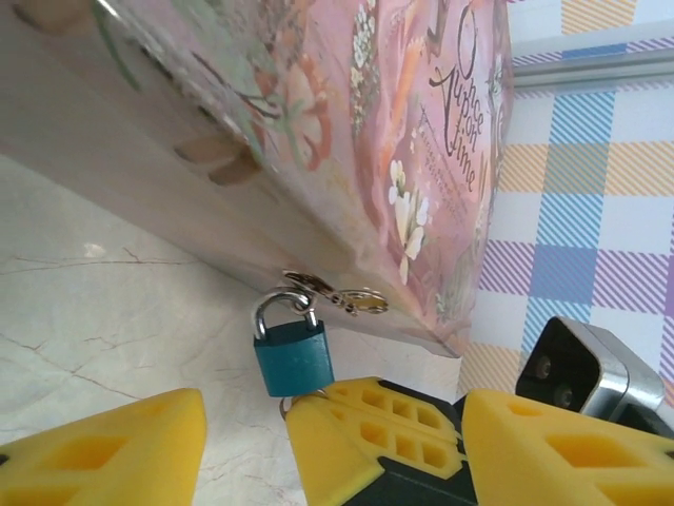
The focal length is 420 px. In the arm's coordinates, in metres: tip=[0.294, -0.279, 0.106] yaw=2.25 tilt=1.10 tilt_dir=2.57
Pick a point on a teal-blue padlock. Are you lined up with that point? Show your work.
Teal-blue padlock: at (291, 350)
Where the gripper would land if lowered vertically: (97, 343)
Offset right in the image ≈ 0.033 m
Offset up in the image ≈ -0.005 m
Image right, in the arm's axes = (cos(yaw), sin(yaw)) = (cos(2.25), sin(2.25)) = (-0.628, 0.778)
Image up, in the arm's axes = (-sin(yaw), cos(yaw)) = (-0.778, -0.628)
Move = offset right × image right + offset up × image up = 0.033 × (-0.628, 0.778) + (-0.005) × (-0.778, -0.628) = (-0.017, 0.029) m
Goal = tip + move = (0.294, -0.279) + (-0.017, 0.029) = (0.277, -0.250) m
Distance to move = √((-0.017)² + 0.029²) = 0.034 m
Lined up (within 0.02 m)? 0.034 ≥ 0.02, so no
